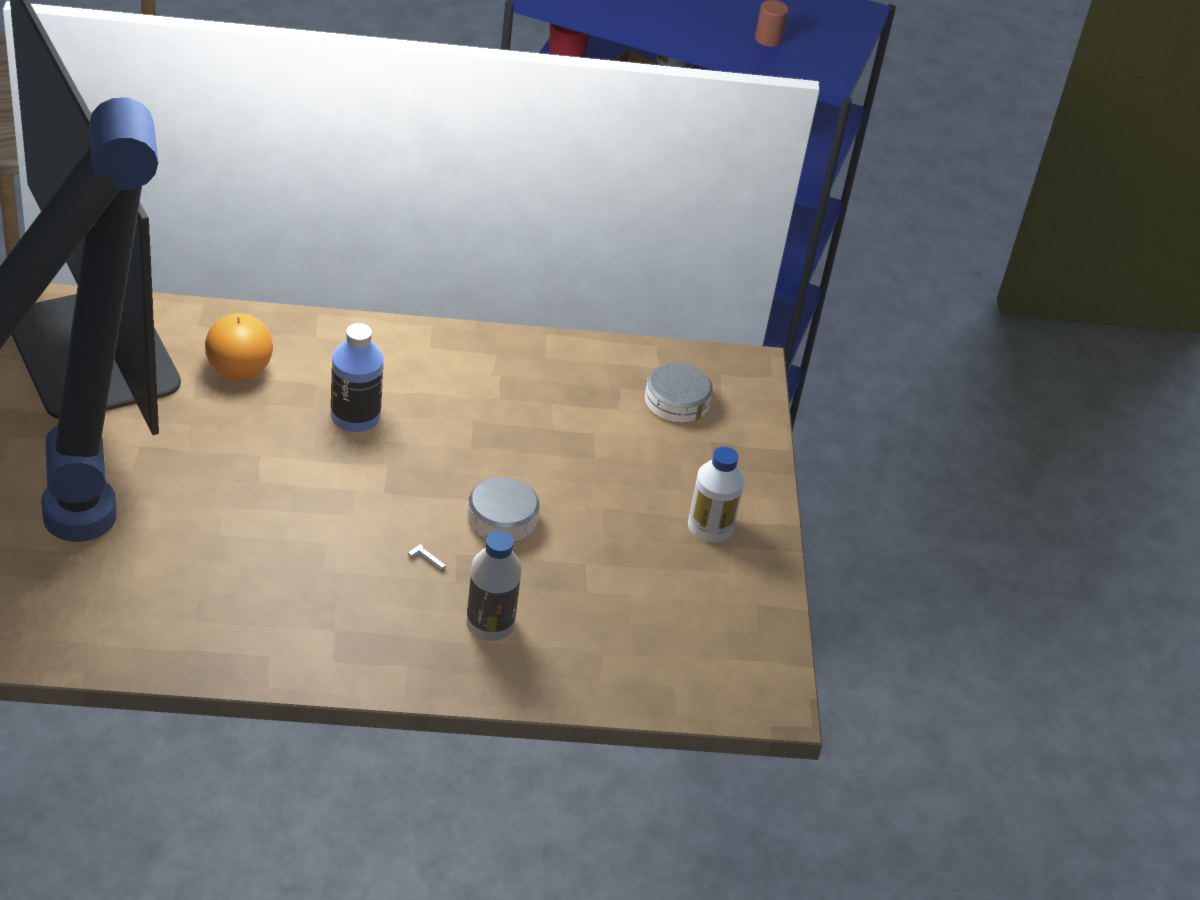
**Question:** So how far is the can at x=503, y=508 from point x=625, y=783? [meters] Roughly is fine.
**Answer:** Estimated: 1.1 meters.

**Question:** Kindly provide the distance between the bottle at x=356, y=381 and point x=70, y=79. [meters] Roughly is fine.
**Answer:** That's roughly 0.5 meters.

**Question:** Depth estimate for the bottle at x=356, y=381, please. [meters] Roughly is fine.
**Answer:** Somewhere near 2.5 meters.

